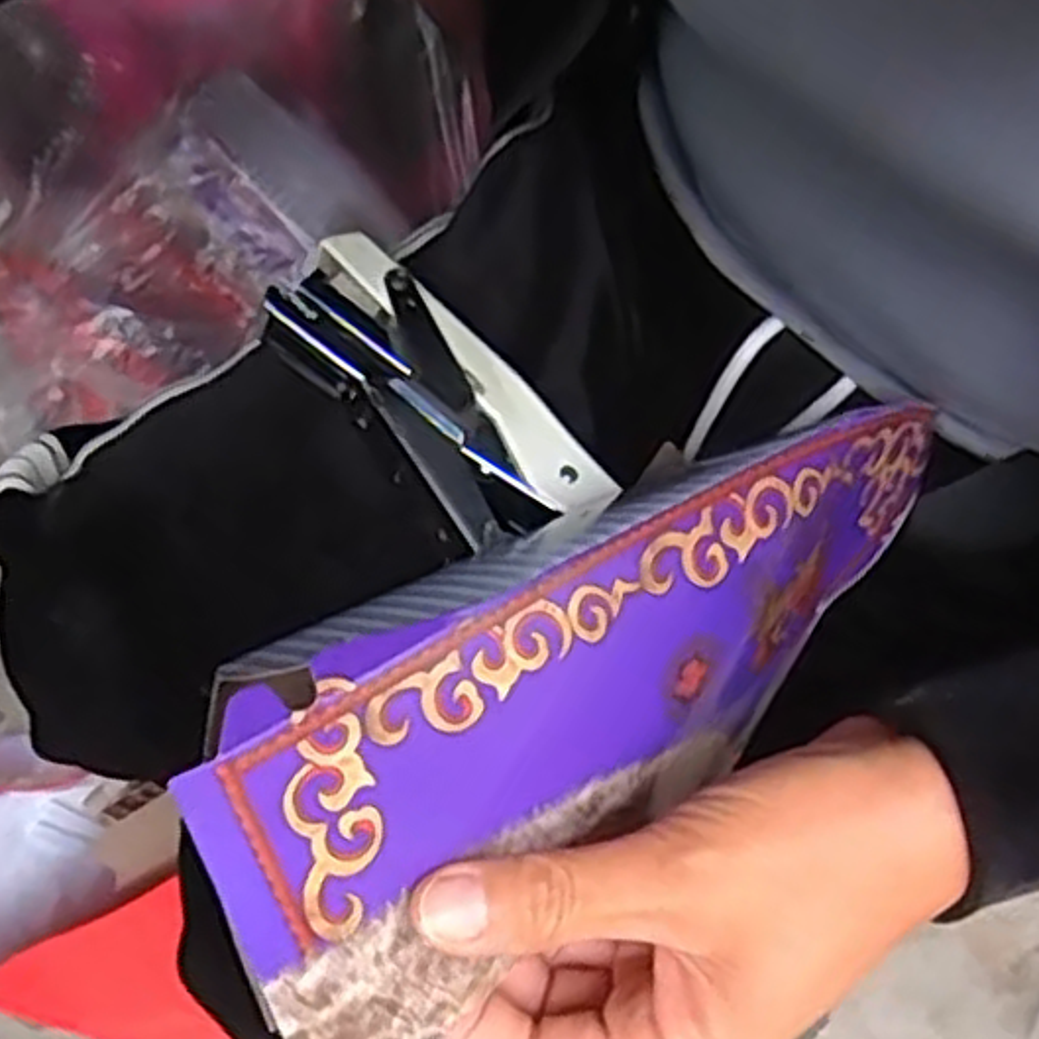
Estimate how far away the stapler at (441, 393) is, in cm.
37.2
